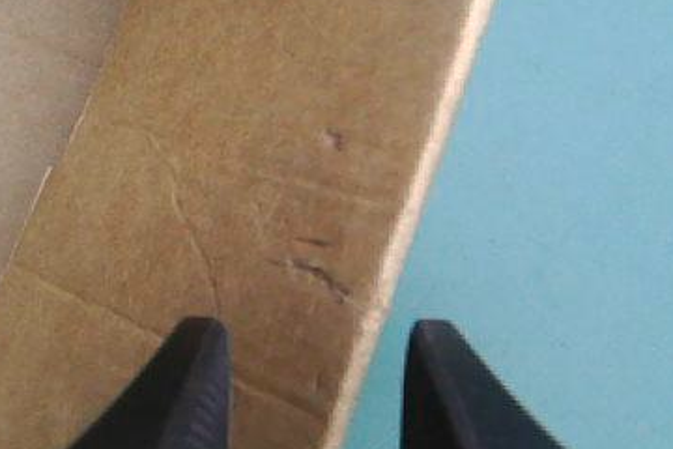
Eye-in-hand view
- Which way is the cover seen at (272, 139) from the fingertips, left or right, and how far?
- Best guess: 7 millimetres left.
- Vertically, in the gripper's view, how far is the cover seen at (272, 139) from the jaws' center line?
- Estimate: 19 millimetres up.
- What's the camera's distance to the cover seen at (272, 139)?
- Approximately 156 millimetres.
